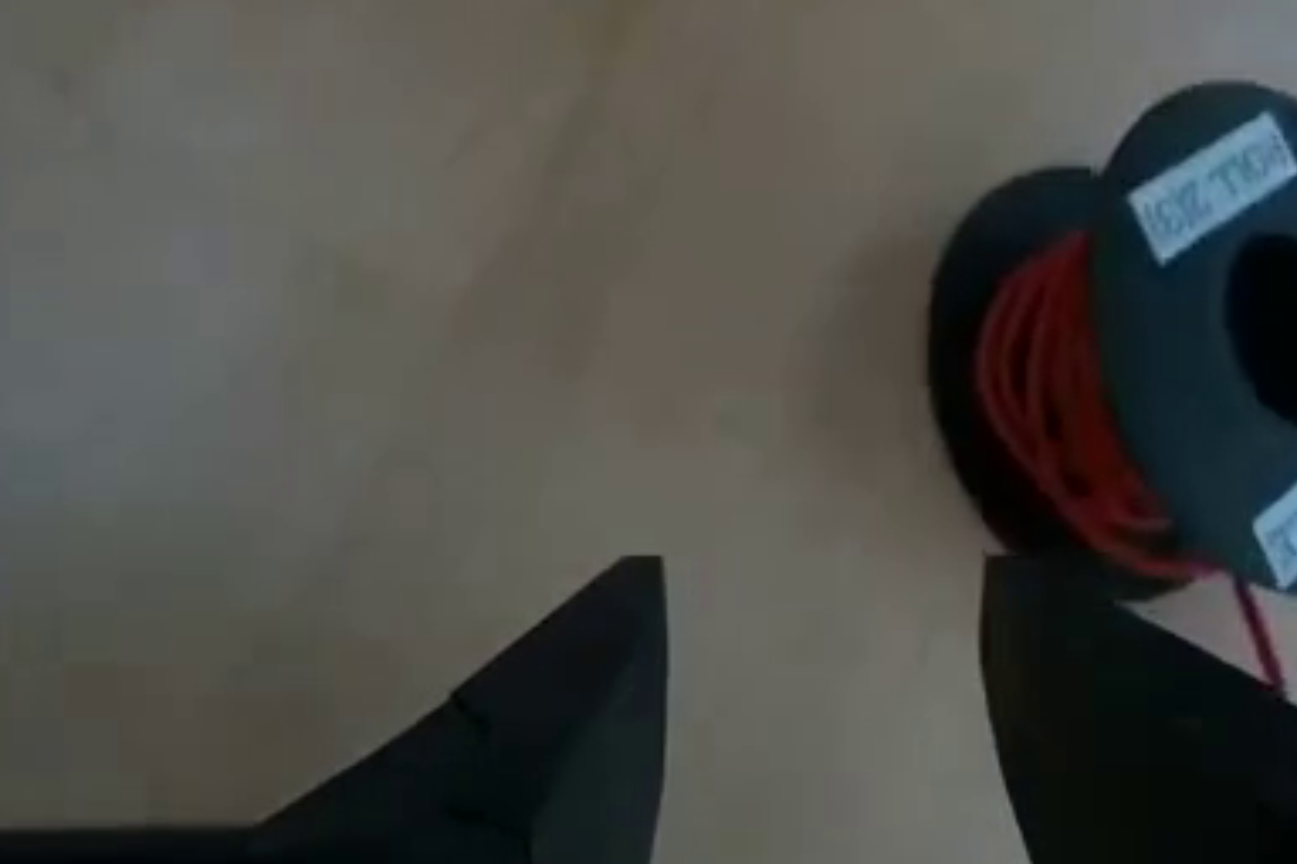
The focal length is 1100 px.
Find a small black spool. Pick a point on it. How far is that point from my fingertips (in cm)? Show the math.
Where the fingertips would meet: at (830, 600), depth ≈ 10.9 cm
Small black spool: at (1274, 337), depth ≈ 14.4 cm
Forward = object depth - fingertip depth = 14.4 - 10.9 = 3.5 cm
Right of the fingertips ≈ 6.2 cm
Down from the fingertips ≈ -2.8 cm
Total distance = sqrt(forward^2 + right^2 + down^2) = sqrt(3.5^2 + 6.2^2 + (-2.8)^2) = 7.7 cm
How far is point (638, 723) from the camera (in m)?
0.085
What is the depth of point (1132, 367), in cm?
12.4
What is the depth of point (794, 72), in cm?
15.3
